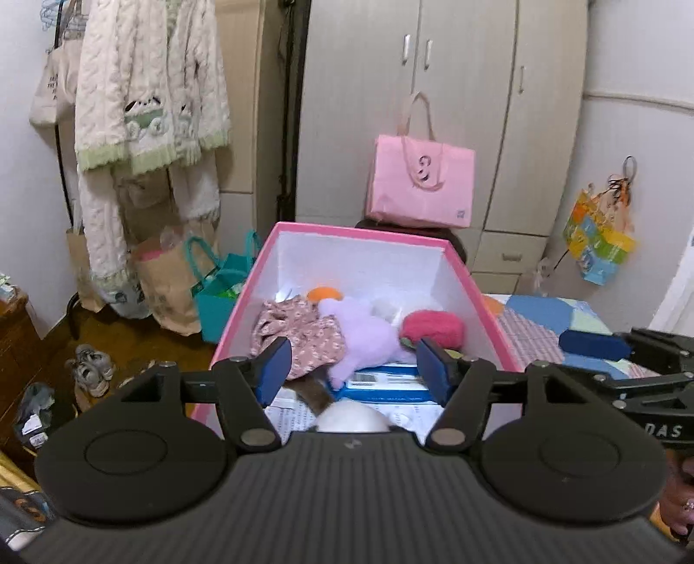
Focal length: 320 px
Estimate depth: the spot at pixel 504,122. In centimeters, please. About 96.8 cm from the camera.
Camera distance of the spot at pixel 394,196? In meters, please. Maybe 0.949 m.
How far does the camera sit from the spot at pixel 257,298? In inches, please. 11.5 in, roughly.
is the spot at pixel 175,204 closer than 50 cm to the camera No.
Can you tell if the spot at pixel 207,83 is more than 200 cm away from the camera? No.
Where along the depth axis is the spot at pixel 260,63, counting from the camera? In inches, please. Roughly 37.1 in from the viewpoint.
